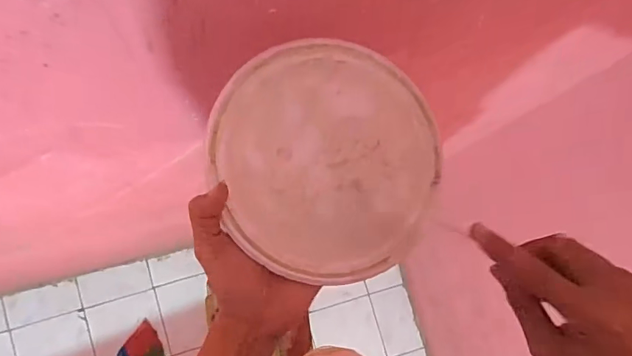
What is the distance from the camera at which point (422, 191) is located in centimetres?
35.5

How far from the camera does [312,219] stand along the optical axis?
1.099 feet

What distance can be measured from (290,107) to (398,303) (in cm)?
195.5

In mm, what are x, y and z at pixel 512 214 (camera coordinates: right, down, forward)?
(466, 90, 1102)

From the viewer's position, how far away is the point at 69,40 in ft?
1.08

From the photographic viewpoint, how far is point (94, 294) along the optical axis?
79.03 inches

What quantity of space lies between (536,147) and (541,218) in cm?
16.5

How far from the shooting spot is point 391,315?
213.4 centimetres

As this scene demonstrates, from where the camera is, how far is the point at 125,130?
55.9 cm

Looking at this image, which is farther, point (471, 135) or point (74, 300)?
point (74, 300)

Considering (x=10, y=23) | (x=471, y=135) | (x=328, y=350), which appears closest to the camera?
(x=10, y=23)

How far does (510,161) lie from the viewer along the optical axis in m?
1.08

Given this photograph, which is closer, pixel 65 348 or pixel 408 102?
pixel 408 102

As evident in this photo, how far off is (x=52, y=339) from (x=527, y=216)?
1988 mm

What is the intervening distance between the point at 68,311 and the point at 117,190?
5.080 feet

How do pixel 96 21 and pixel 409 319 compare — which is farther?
pixel 409 319

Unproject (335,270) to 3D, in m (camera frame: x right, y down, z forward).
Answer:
(0.014, 0.068, 0.330)

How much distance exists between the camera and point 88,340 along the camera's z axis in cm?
198.7

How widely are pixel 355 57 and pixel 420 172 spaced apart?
10.0 cm

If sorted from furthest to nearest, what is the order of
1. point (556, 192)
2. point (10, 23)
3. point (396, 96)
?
point (556, 192) → point (396, 96) → point (10, 23)

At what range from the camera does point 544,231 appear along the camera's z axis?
1025 mm

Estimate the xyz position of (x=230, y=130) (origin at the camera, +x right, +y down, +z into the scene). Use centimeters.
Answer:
(-6.1, -3.3, 32.7)

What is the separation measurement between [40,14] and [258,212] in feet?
0.61
